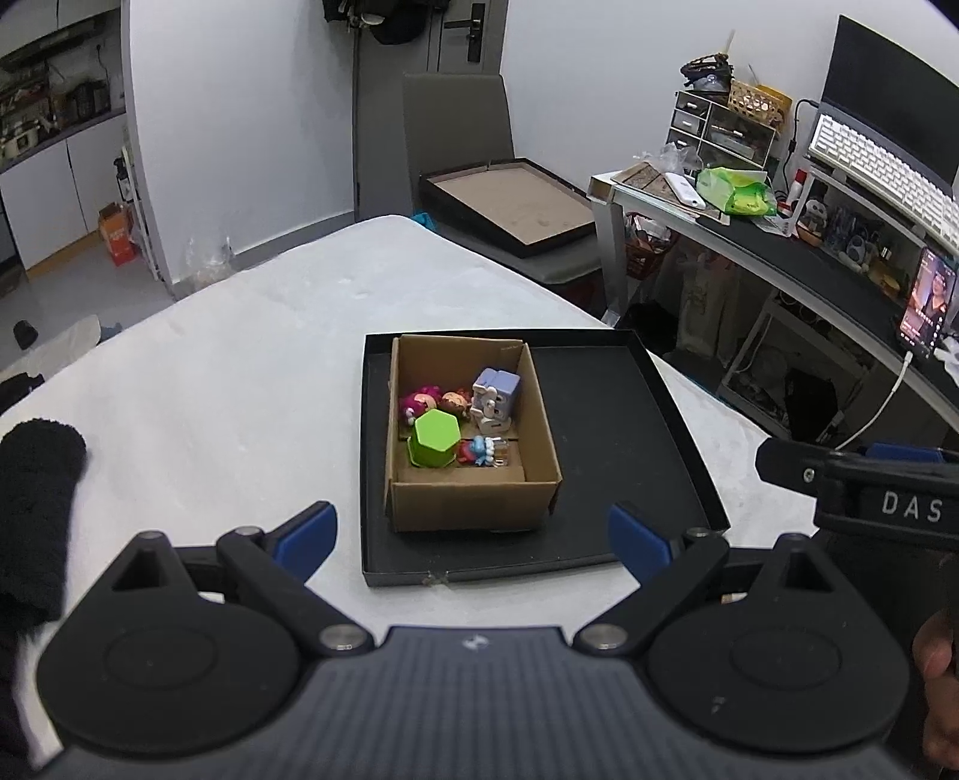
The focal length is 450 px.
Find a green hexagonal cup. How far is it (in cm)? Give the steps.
Pixel: (435, 438)
Edge pixels: (427, 467), (441, 411)
Size in the image = sqrt((441 - 427)**2 + (467 - 411)**2) = 58 px
Actual size ~ 6.0 cm
Depth = focal length * actual size / size in the image = 450 * 6.0 / 58 = 46.6 cm
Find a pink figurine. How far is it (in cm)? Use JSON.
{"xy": [417, 401], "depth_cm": 48.8}
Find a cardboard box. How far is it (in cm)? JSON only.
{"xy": [474, 489], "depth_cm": 36.8}
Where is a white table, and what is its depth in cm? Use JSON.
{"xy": [228, 372], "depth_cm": 56.1}
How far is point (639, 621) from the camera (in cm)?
6.2
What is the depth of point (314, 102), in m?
1.368
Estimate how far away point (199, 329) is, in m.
0.624
